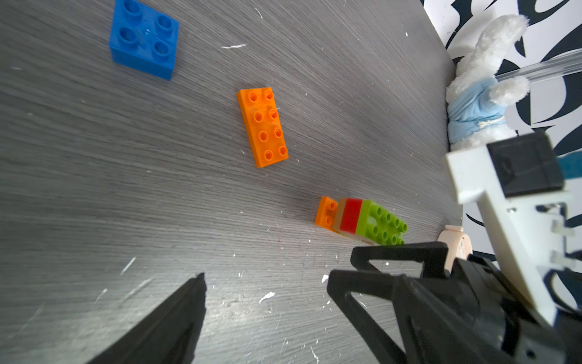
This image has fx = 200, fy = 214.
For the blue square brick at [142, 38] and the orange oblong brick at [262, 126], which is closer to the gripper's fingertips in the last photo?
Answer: the orange oblong brick
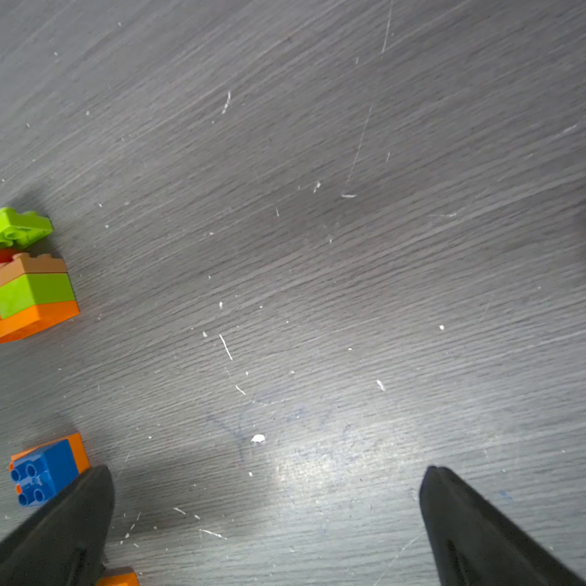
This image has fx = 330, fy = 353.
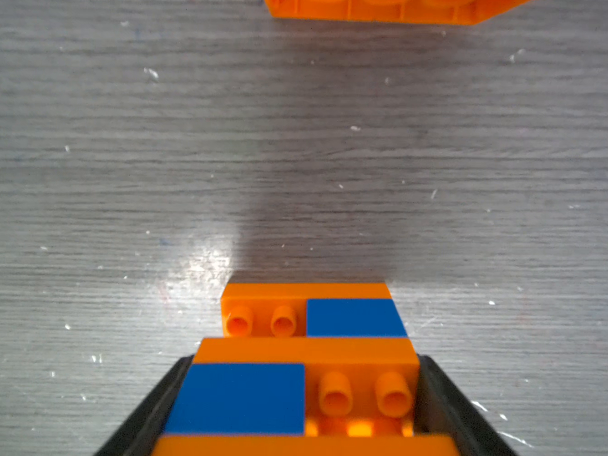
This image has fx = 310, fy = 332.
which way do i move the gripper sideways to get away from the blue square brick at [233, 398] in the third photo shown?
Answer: right
